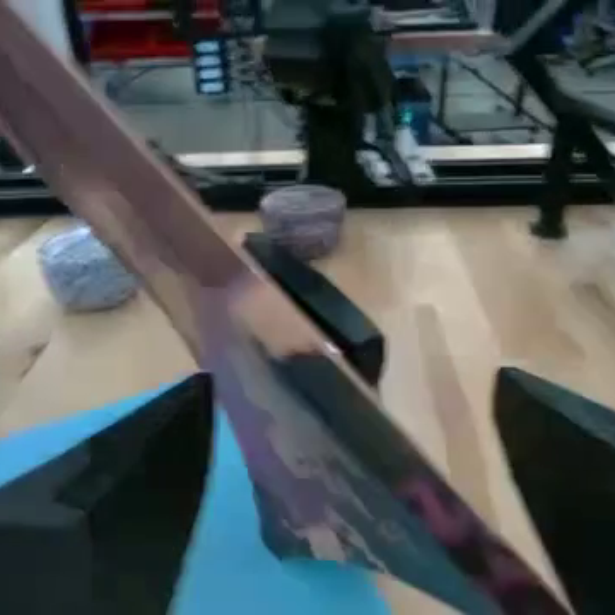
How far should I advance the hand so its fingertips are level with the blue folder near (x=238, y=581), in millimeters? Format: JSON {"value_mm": 52}
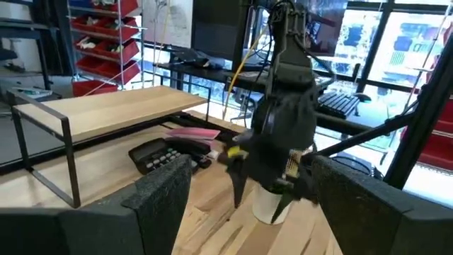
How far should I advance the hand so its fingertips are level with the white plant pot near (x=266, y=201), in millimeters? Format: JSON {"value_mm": 262}
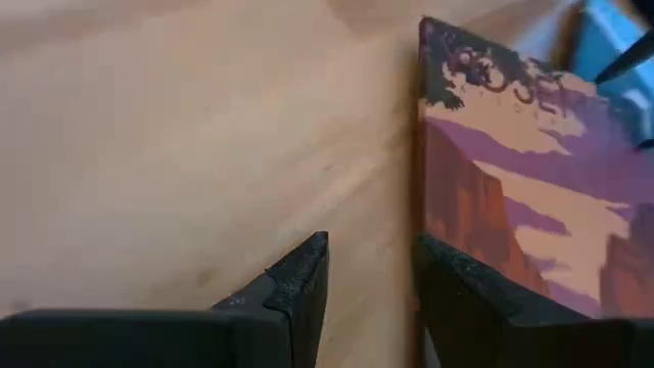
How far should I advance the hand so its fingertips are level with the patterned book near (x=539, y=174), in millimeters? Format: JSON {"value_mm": 45}
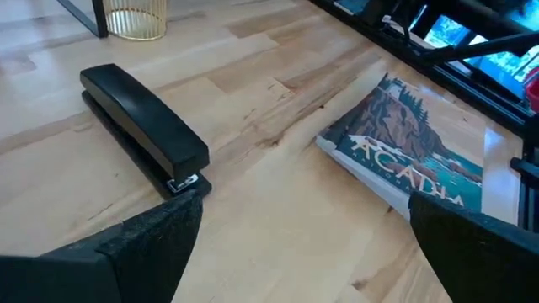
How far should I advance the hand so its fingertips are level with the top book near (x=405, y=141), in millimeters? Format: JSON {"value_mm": 203}
